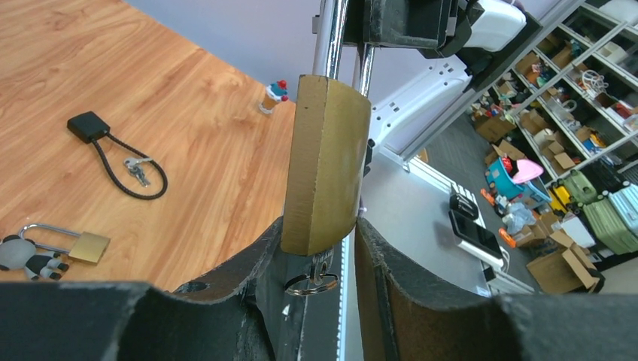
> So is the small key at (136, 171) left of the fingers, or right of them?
left
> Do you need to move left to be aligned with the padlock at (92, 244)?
Yes
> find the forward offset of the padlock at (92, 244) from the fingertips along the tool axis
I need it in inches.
3.1
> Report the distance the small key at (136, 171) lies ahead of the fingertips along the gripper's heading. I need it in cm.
19.3
